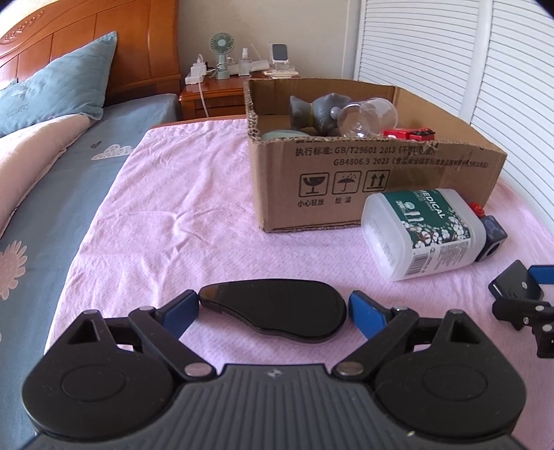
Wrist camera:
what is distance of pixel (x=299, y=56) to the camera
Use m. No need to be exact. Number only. 1.04
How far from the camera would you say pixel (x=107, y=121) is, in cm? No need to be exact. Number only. 65
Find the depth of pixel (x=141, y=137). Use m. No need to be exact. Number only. 0.56
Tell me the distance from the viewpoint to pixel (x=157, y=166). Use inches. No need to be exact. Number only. 11
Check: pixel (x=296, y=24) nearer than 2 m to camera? Yes.
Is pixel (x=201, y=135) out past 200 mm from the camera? Yes.
